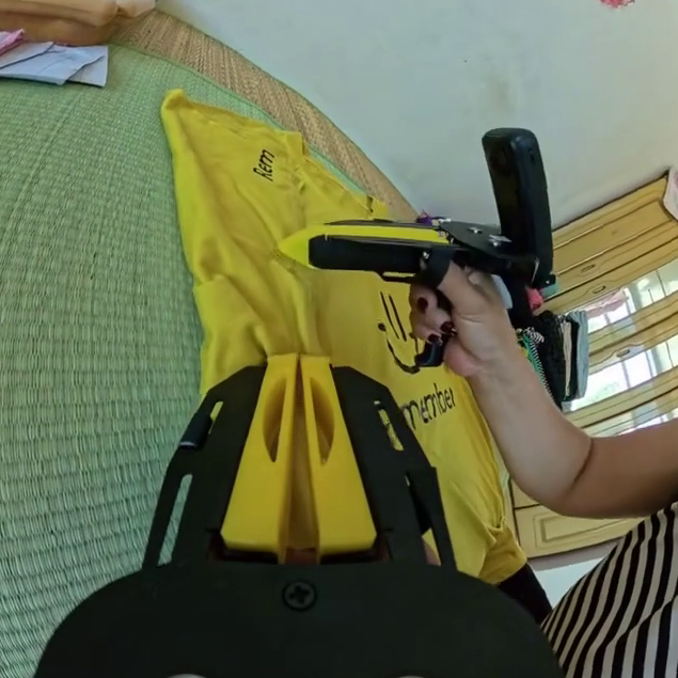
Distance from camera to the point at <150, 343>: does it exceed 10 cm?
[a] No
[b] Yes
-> [b] Yes
